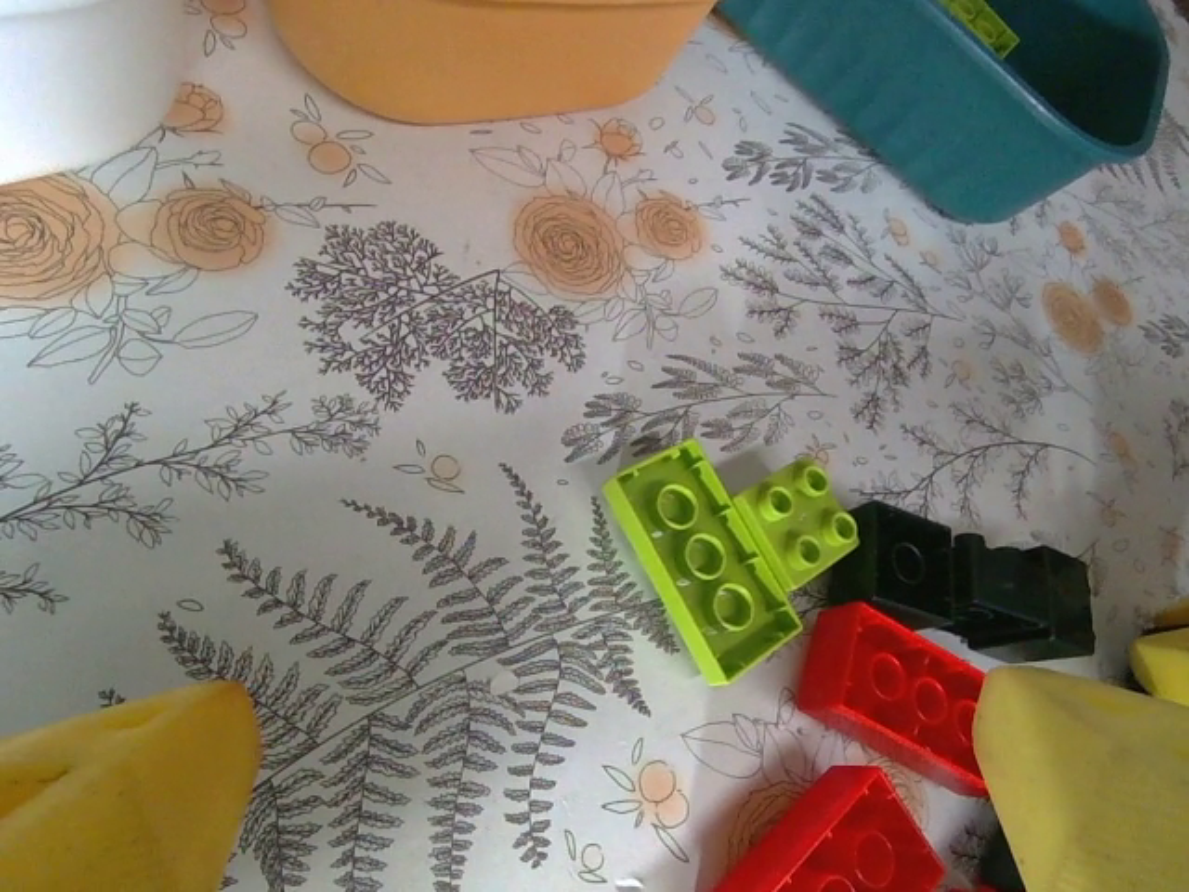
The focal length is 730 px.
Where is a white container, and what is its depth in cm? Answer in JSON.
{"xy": [88, 65], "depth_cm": 15.1}
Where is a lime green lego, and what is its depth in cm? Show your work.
Pixel: (725, 599)
Edges: (647, 459), (759, 661)
Apparent size = √((759 − 647)² + (661 − 459)²) = 231 px
Physical size ≈ 6.4 cm
Depth = focal length × physical size / apparent size = 730 × 6.4 / 231 = 20.2 cm
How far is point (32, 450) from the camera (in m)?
0.159
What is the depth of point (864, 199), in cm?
31.3
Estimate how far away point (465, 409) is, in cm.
20.4
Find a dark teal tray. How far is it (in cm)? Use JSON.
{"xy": [985, 131], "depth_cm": 28.4}
